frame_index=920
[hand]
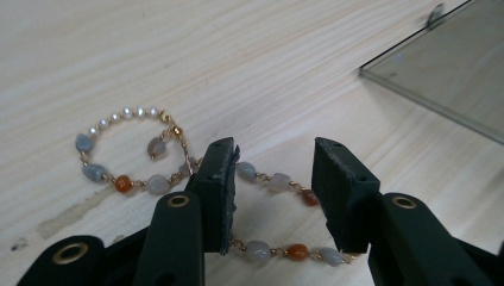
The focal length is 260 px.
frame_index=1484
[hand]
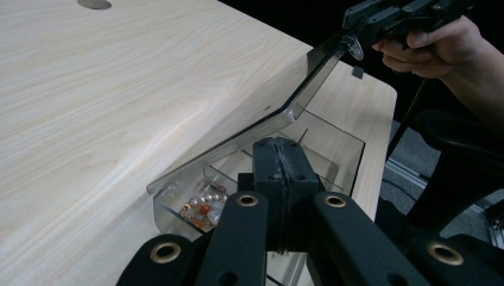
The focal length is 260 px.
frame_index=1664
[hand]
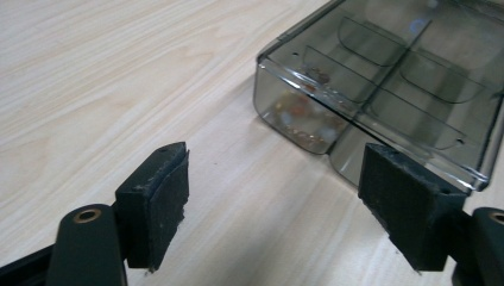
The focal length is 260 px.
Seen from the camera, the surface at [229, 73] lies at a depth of 0.207 m.
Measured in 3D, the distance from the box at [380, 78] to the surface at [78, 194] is 0.237 m.
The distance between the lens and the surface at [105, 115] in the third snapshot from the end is 0.146 m.
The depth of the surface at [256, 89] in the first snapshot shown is 0.161 m.
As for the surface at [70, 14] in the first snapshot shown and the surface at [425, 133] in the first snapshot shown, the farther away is the surface at [70, 14] in the first snapshot shown.
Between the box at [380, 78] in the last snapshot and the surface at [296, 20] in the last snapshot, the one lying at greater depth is the surface at [296, 20] in the last snapshot.
